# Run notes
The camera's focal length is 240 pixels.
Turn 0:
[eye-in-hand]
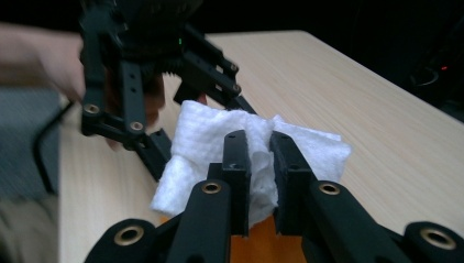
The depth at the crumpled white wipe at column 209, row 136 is 3.8 in.
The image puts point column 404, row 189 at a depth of 11.2 in.
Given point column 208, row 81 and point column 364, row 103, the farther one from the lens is point column 364, row 103.
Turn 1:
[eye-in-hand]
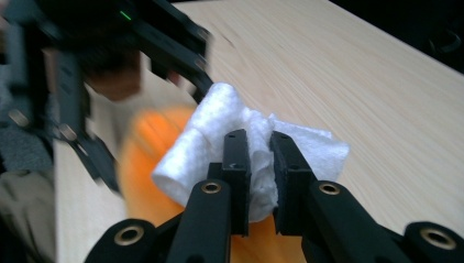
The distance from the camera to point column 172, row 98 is 11.9 in.
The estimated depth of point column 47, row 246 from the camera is 10.6 in.
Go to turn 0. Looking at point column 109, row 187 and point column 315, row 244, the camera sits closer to point column 315, row 244.
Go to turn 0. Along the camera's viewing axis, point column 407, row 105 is 17.4 in out.
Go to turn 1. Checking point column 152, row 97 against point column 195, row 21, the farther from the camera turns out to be point column 195, row 21.
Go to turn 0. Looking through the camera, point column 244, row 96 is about 15.5 in away.
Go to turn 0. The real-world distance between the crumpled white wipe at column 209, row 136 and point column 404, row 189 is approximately 11.7 in.
